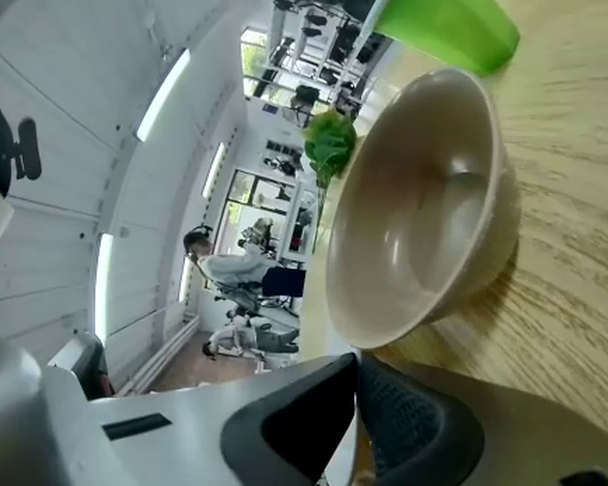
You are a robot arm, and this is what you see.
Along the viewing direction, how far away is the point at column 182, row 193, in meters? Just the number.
3.945
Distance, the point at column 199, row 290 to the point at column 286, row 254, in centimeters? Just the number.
455.4
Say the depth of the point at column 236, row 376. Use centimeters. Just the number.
370.8
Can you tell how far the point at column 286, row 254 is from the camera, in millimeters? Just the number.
1454
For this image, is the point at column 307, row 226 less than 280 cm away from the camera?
yes
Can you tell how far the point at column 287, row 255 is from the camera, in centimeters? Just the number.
145.5
